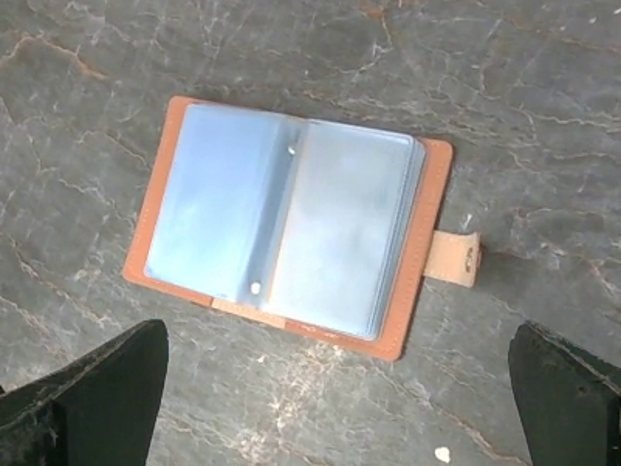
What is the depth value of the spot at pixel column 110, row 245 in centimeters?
Approx. 35.1 cm.

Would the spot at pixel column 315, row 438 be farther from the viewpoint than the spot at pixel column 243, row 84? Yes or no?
No.

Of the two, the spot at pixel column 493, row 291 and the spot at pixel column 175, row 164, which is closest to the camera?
The spot at pixel column 493, row 291.

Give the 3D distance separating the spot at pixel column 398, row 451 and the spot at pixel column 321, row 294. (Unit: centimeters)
Approx. 7.9 cm.

